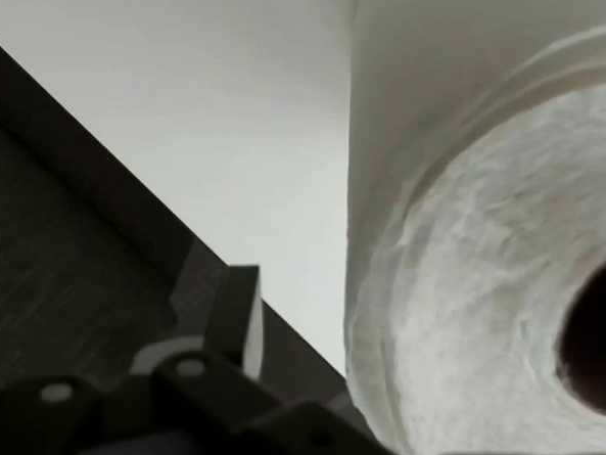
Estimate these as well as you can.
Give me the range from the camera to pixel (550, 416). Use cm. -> 16.2
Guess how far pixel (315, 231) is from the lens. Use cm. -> 47.3
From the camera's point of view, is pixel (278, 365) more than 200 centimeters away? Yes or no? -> No
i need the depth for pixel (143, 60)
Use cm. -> 42.5
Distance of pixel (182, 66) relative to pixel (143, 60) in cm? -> 2.2
